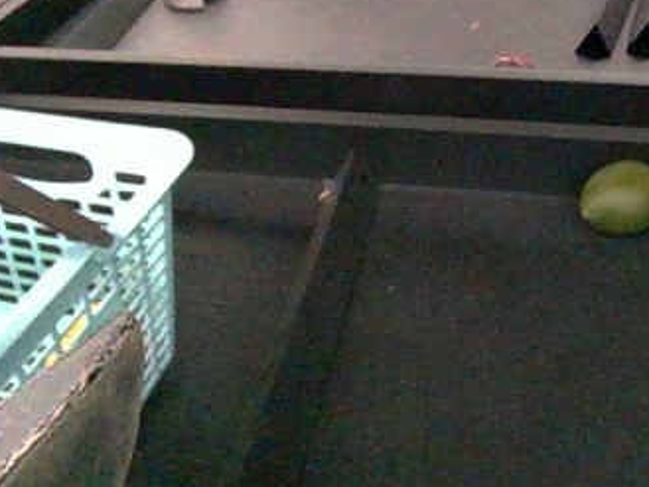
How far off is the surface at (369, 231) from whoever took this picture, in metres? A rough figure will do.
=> 0.77
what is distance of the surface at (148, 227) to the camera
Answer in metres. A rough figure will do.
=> 0.57
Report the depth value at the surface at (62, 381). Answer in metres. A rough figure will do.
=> 0.09
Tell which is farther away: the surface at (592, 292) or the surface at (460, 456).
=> surface at (592, 292)
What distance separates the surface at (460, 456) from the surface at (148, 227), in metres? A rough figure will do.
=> 0.27
